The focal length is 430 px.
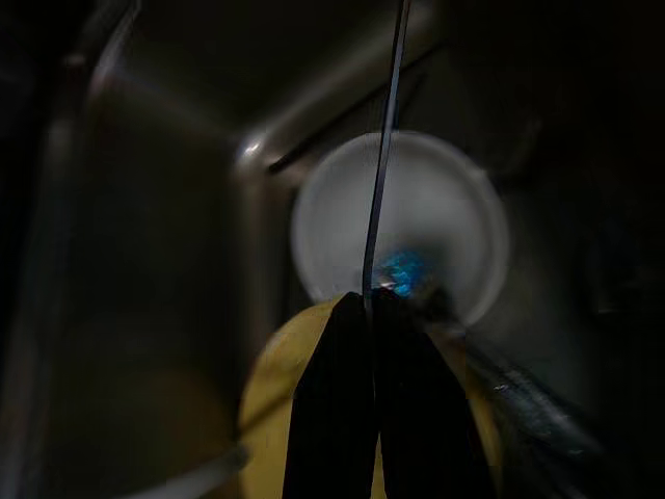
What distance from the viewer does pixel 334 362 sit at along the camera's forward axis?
0.080 metres

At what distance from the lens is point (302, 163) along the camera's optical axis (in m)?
0.417

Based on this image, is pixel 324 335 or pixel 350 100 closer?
pixel 324 335

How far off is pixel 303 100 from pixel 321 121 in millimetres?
29

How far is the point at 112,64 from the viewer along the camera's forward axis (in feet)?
1.172

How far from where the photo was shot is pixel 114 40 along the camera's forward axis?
351 millimetres

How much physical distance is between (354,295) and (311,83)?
351mm

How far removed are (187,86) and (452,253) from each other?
0.958ft

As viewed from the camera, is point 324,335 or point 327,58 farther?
point 327,58

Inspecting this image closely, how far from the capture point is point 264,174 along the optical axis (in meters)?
0.442

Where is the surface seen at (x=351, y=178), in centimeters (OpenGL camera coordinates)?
(1.3, 5.2, -32.2)

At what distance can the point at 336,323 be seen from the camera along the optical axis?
9.1 centimetres

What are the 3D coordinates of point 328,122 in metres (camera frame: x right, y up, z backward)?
(-0.006, 0.120, -0.407)

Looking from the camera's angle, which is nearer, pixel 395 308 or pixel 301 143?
pixel 395 308

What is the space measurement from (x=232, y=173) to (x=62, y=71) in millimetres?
167

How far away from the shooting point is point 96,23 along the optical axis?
1.116ft

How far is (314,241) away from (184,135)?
191mm

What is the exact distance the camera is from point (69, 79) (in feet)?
1.141

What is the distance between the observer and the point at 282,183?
0.427 metres

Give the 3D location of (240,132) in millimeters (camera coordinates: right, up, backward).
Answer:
(-99, 120, -443)
